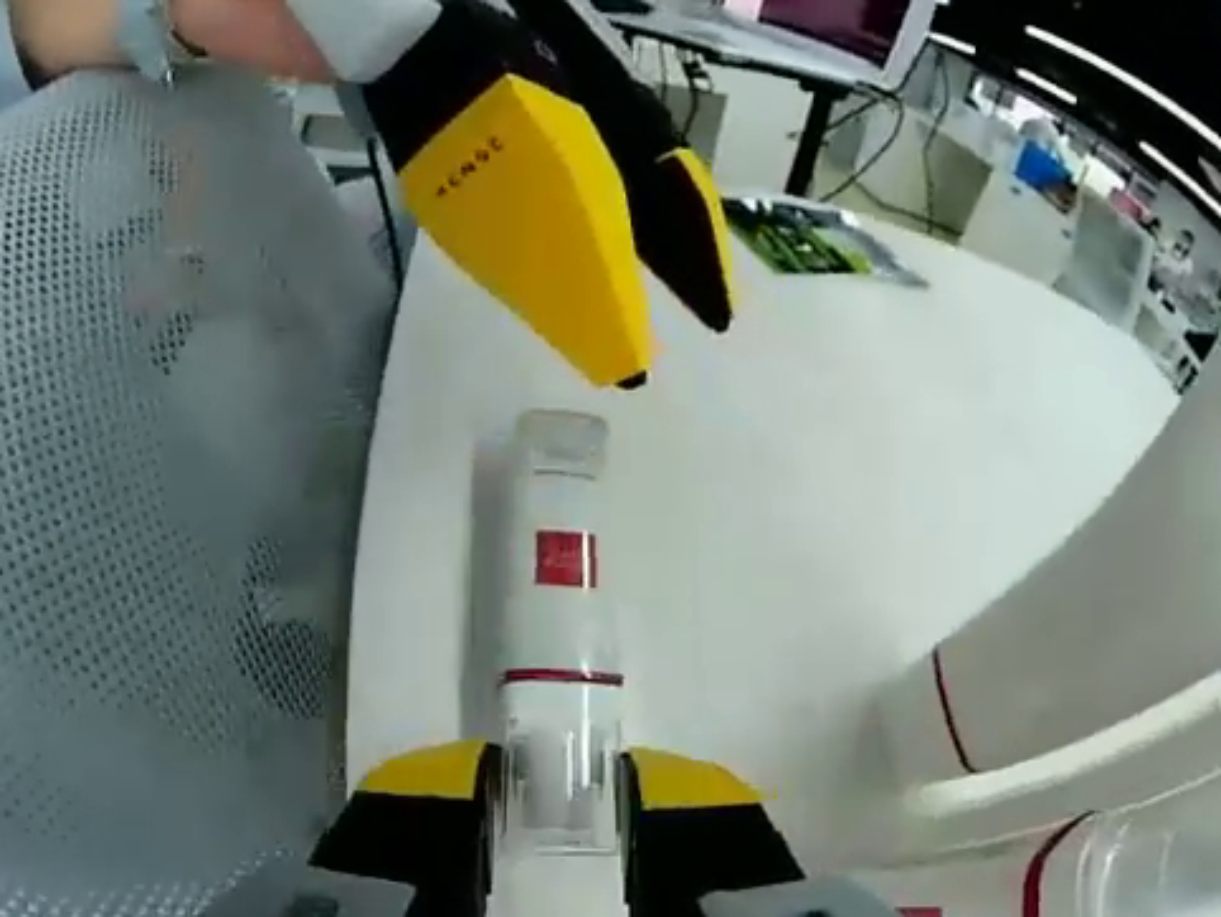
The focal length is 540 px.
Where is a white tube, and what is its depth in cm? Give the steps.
Location: (561, 642)
Edges: (502, 632), (614, 632)
Apparent size = 614 - 502 = 112 px
Real size ≈ 2.6 cm
Distance = focal length * real size / apparent size = 540 * 2.6 / 112 = 12.5 cm
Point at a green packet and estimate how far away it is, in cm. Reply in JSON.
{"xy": [801, 236], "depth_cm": 33.0}
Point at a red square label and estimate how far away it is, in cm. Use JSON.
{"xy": [566, 553], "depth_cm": 12.9}
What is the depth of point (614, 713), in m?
0.113
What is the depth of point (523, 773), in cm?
10.5
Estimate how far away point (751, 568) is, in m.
0.166
